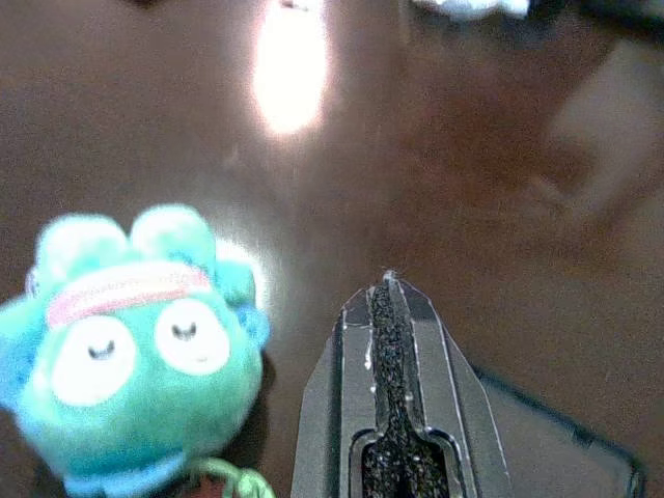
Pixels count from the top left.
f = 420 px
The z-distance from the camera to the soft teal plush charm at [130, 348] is 0.121 meters.
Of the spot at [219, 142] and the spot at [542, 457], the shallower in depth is the spot at [542, 457].
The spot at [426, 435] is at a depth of 0.065 meters.
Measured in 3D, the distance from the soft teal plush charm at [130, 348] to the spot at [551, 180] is 0.253 meters.
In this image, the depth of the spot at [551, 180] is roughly 0.265 meters.
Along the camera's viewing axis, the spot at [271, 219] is 0.214 meters out.
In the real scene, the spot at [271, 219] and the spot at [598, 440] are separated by 0.170 meters, point to point.
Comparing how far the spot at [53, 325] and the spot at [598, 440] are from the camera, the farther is the spot at [598, 440].
